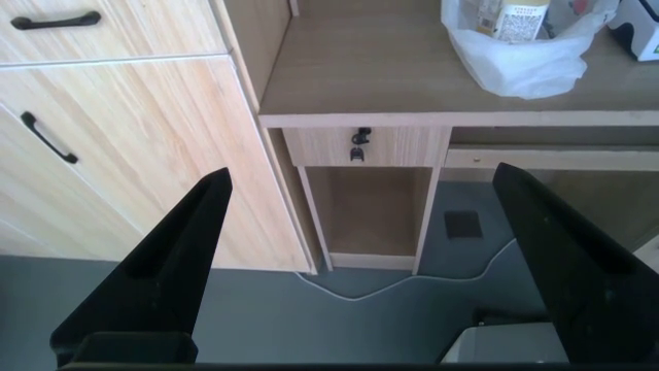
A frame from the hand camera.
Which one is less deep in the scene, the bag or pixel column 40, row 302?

bag

